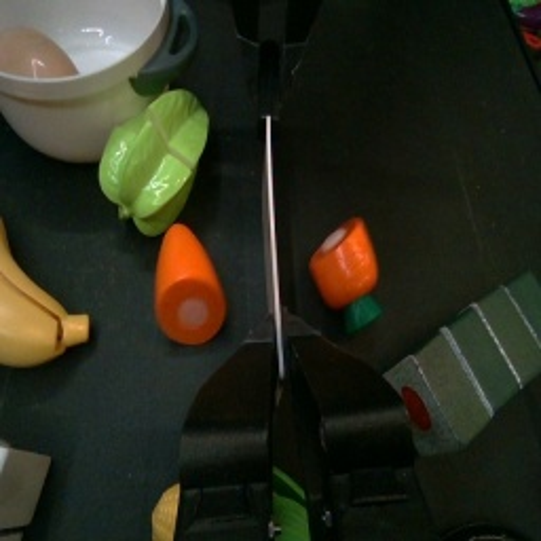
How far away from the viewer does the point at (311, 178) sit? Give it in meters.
Close to 0.239 meters.
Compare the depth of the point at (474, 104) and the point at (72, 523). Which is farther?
The point at (474, 104) is farther.
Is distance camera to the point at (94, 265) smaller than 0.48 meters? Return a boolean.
true
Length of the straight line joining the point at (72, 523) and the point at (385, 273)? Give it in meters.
~0.198 meters
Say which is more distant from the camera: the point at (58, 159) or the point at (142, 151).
I'd go with the point at (58, 159).
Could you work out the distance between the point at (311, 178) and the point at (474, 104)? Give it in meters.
Around 0.175 meters.
